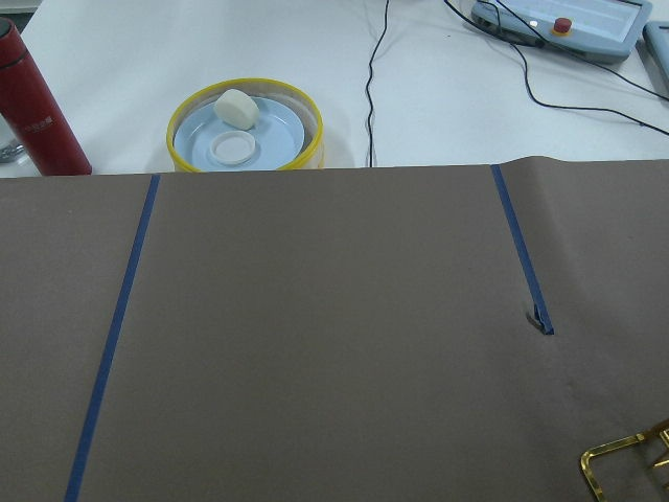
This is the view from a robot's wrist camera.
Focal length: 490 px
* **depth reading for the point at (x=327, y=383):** 42.5 centimeters
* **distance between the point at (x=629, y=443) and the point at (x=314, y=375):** 26.4 centimeters
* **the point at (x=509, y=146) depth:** 76.1 centimeters
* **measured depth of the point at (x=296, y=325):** 45.8 centimeters
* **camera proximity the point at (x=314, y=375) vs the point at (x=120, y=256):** The point at (x=314, y=375)
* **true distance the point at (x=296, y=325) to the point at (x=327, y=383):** 6.4 centimeters
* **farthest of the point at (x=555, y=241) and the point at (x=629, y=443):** The point at (x=555, y=241)
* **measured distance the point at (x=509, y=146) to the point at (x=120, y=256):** 58.4 centimeters
